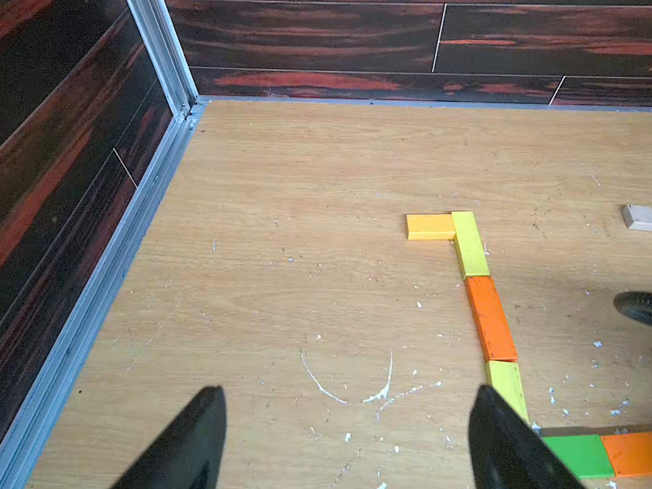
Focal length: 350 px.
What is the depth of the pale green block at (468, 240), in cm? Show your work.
Real span ≈ 8.1 cm
Endpoints: (462, 211), (476, 276)
Apparent span = √((476 − 462)² + (276 − 211)²) = 66 px
Distance = focal length × real span / apparent span = 350 × 8.1 / 66 = 43.0 cm
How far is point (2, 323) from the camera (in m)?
0.358
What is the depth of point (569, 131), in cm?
57.4
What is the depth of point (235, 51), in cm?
57.8
